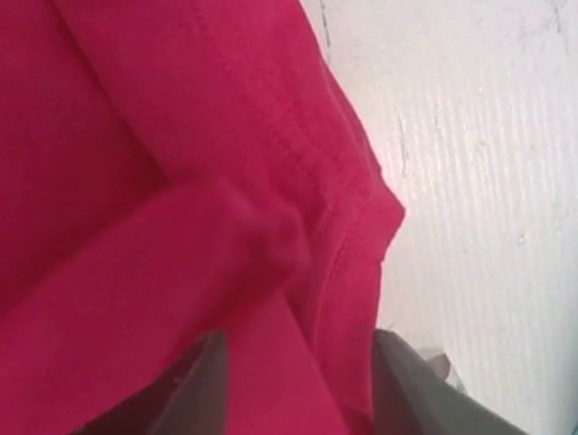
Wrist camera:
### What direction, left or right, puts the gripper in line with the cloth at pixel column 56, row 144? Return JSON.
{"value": "left"}

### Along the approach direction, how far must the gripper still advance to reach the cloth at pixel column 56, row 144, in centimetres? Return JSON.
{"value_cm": 6.6}

